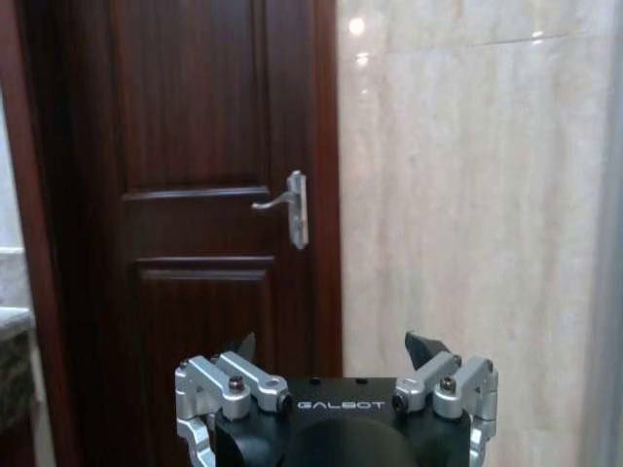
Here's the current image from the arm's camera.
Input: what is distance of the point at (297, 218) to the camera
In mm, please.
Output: 807 millimeters
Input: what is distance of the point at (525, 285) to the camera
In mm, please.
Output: 649 millimeters
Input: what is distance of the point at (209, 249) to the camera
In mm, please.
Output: 876 millimeters
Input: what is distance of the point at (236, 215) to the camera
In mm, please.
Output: 850 millimeters
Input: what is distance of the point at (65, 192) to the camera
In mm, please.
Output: 866 millimeters
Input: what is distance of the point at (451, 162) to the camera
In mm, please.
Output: 646 millimeters
